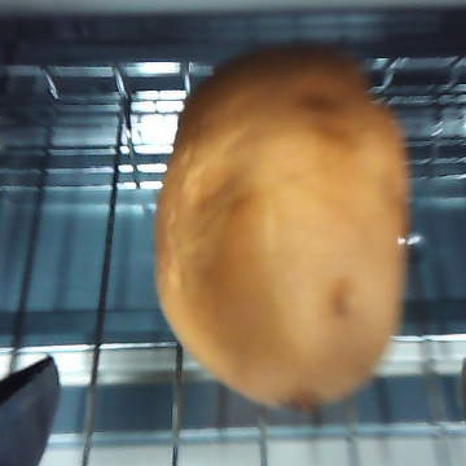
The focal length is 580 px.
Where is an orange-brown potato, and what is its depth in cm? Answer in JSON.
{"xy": [285, 223], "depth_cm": 12.1}
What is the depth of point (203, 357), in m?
0.135
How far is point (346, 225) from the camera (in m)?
0.123
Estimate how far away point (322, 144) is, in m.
0.127
